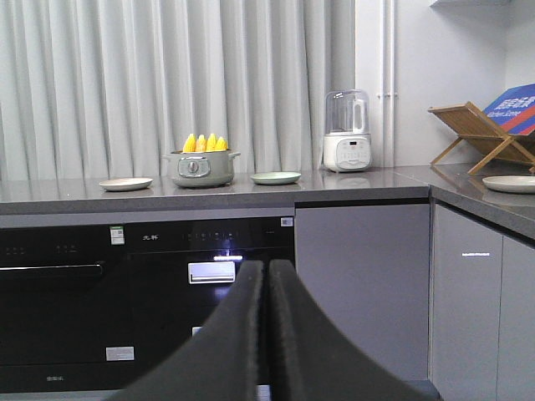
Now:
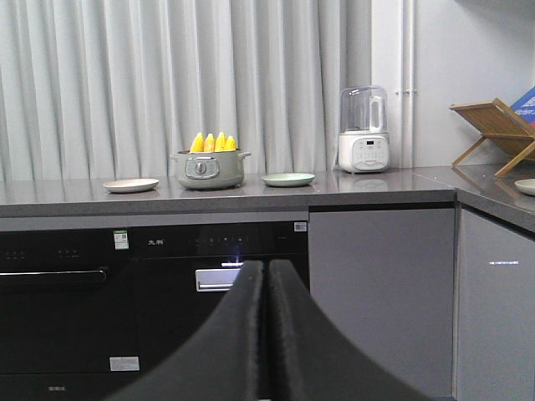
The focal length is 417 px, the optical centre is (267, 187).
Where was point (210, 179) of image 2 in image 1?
[201, 177]
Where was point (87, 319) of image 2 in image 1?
[84, 311]
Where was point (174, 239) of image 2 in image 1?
[168, 234]
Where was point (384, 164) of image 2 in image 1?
[366, 164]
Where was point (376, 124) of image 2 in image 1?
[359, 126]
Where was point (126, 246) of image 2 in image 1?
[122, 241]
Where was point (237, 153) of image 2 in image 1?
[228, 153]
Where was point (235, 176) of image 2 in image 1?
[225, 175]
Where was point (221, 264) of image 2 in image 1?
[213, 258]
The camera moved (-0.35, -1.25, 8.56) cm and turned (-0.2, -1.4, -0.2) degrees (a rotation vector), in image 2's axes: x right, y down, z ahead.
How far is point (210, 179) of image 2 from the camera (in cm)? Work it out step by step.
Same point in image 1: (201, 177)
Lens distortion: small
Without the rotation = (201, 177) rotated by (0.2, 1.4, 0.2) degrees = (211, 175)
Disparity in y = 175 - 179 = -4 px, too small to triangulate
Depth by eye ≈ 142.5 cm
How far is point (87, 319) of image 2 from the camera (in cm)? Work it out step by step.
Same point in image 1: (84, 311)
Lens distortion: small
Without the rotation = (84, 311) rotated by (0.2, 1.4, 0.2) degrees = (96, 308)
Disparity in y = 308 - 319 = -11 px
Pixels from centre = 308 - 187 = 121 px
Depth = (focal length · move down - pixels from centre · move ahead) / disparity = (417 · (-1.25) - 121 · 8.56) / (-11) = (-521.25 - 1035.76) / (-11) = -1557.01 / (-11) = 141.5 cm
